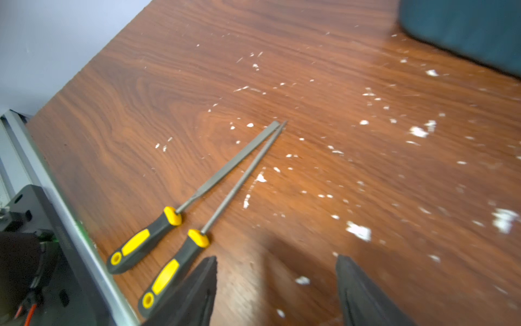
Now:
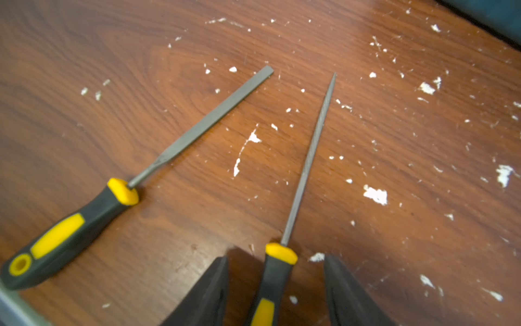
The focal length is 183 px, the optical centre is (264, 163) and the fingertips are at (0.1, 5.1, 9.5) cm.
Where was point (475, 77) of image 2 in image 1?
[473, 118]
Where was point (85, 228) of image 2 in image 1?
[149, 239]
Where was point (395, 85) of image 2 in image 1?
[385, 130]
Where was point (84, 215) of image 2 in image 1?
[150, 230]
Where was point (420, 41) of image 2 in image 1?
[414, 87]
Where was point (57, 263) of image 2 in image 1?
[133, 260]
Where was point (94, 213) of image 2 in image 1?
[155, 229]
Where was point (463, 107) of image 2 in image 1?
[458, 149]
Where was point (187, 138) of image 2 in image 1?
[214, 178]
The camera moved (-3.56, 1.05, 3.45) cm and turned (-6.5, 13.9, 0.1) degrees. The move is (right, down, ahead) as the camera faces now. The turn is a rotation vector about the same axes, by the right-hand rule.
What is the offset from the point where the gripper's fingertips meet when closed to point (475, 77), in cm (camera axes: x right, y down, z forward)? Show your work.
In image 1: (473, 118)
Lens distortion: small
Corrected for the turn = (473, 118) rotated by (6.5, -13.9, -0.1) degrees = (396, 106)
Disparity in x = 396 - 475 = -79 px
Pixels from centre = 396 - 264 = 132 px
Depth = (focal length · move right - pixels from centre · move ahead) / disparity = (183 · (-3.56) - 132 · 3.45) / (-79) = (-651.48 - 455.4) / (-79) = -1106.88 / (-79) = 14.0 cm
Right of the camera ≈ 16.2 cm
Down from the camera ≈ -6.2 cm
From the fingertips = (right, down, depth) - fingertips = (16.2, -6.2, 14.0) - (0.1, 5.1, 9.5) = (16.1, -11.3, 4.5) cm
Between the fingers? no
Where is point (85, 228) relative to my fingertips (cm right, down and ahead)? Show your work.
In image 1: (149, 239)
Lens distortion: small
Corrected for the turn = (149, 239) rotated by (6.5, -13.9, -0.1) degrees = (82, 229)
Disparity in x = 82 - 85 = -3 px, too small to triangulate
Depth ≈ 9.4 cm
Right of the camera ≈ -9.3 cm
Down from the camera ≈ 3.1 cm
From the fingertips = (right, down, depth) - fingertips = (-9.3, 3.1, 9.4) - (0.1, 5.1, 9.5) = (-9.4, -2.0, -0.1) cm
Between the fingers? no
